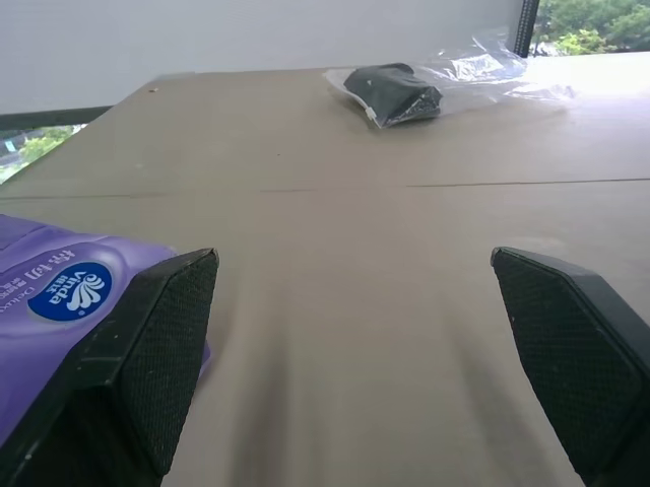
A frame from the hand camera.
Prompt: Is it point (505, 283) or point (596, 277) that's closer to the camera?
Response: point (596, 277)

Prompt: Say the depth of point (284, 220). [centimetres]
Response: 25.8 centimetres

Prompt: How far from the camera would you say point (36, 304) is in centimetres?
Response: 11.3 centimetres

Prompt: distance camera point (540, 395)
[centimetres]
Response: 8.1 centimetres

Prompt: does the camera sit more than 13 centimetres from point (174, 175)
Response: yes

